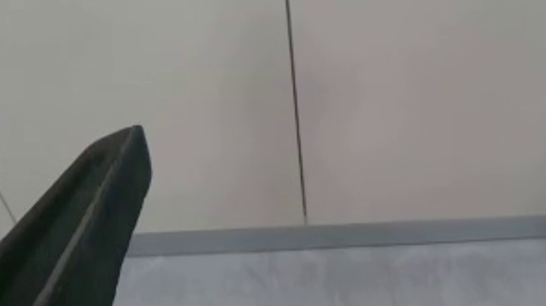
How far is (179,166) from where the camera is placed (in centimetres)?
78.8

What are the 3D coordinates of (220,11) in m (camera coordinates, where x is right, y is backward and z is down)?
(-0.052, -0.633, -0.146)

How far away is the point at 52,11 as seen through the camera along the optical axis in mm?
639

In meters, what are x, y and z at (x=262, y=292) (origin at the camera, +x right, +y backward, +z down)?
(-0.013, -0.941, 0.219)

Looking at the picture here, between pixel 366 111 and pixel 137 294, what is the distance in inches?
19.25

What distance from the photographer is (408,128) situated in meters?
0.736

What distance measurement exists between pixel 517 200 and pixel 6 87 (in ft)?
2.212

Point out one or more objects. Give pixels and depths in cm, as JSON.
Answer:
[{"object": "double-door cabinet", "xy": [484, 17], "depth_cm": 62.8}]

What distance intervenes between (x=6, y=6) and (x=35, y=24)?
31mm

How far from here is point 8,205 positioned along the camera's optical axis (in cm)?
83.9

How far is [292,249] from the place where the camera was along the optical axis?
0.984m

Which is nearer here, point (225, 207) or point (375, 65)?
point (375, 65)

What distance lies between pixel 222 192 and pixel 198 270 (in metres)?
0.215

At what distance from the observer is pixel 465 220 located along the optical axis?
0.859 m

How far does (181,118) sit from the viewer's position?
733 mm

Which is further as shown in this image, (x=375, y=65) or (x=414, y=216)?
(x=414, y=216)

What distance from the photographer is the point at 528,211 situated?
843 millimetres

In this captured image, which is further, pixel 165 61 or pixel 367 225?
pixel 367 225
